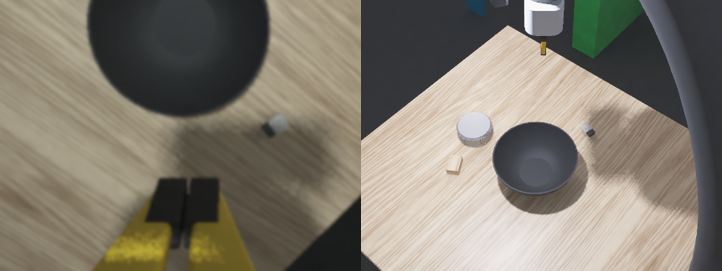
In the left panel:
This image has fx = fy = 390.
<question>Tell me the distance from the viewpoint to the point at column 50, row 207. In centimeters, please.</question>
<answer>Close to 55.5 centimeters.</answer>
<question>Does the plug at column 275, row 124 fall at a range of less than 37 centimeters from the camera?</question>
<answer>nope</answer>
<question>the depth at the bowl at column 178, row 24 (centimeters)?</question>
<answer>I'd say 44.8 centimeters.</answer>
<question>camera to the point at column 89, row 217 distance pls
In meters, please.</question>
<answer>0.557 meters or so.</answer>
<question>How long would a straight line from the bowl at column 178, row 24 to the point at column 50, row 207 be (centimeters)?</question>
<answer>It comes to 30.0 centimeters.</answer>
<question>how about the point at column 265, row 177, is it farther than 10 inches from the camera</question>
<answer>yep</answer>
